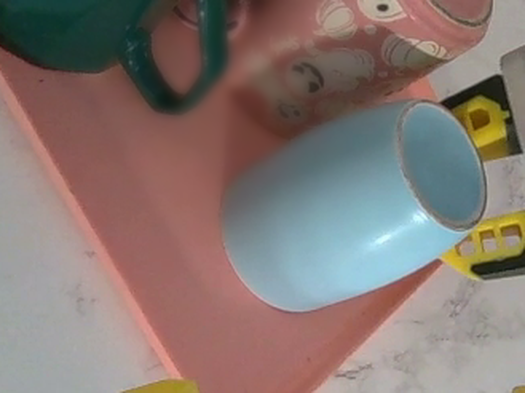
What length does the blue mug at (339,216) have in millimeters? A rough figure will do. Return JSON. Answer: {"answer_mm": 122}
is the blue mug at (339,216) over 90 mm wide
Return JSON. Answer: {"answer": false}
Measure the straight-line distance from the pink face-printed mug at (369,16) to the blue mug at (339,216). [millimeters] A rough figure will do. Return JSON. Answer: {"answer_mm": 87}
